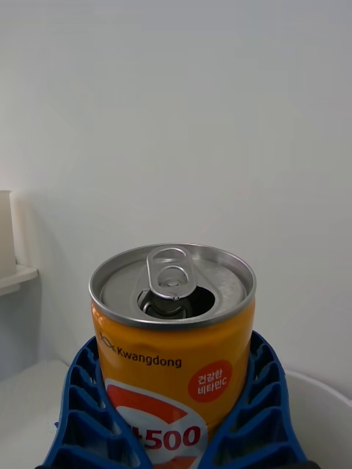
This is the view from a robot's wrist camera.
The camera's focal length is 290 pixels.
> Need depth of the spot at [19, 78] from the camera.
26.5 inches
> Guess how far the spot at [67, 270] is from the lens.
27.0 inches
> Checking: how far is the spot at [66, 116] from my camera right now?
22.2 inches
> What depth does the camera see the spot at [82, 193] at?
22.8 inches
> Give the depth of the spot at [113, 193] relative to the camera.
19.8 inches
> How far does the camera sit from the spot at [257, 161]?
12.4 inches
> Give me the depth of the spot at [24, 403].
25.9 inches
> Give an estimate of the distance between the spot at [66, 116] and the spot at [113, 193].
8.0 inches
